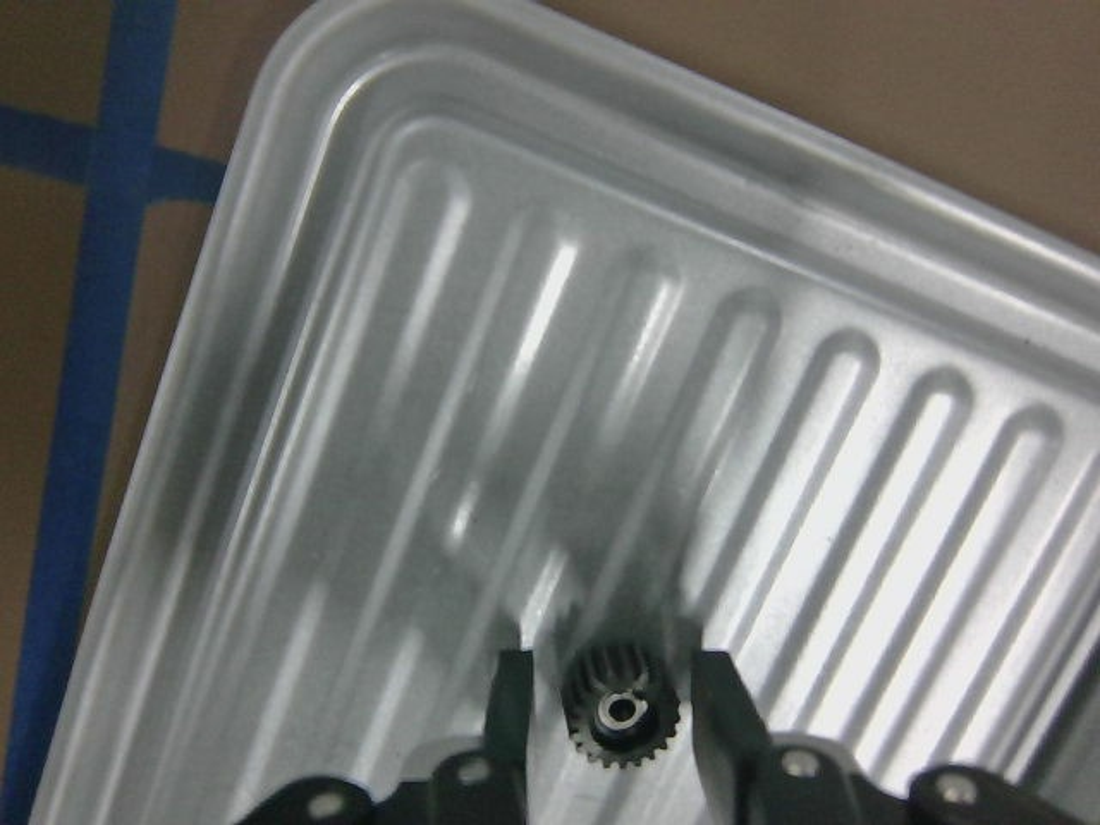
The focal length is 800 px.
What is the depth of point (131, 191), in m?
0.14
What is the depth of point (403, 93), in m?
0.14
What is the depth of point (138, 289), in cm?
14.1
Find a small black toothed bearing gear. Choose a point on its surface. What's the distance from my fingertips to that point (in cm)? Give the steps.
Where the fingertips would meet: pixel (612, 700), depth: about 16.0 cm
Small black toothed bearing gear: pixel (621, 703), depth: about 15.4 cm
Forward = object depth - fingertip depth = 15.4 - 16.0 = -0.6 cm
Right of the fingertips: about 0.1 cm
Down from the fingertips: about -0.2 cm
Straight-line distance = sqrt(forward^2 + right^2 + down^2) = sqrt((-0.6)^2 + 0.1^2 + (-0.2)^2) = 0.6 cm
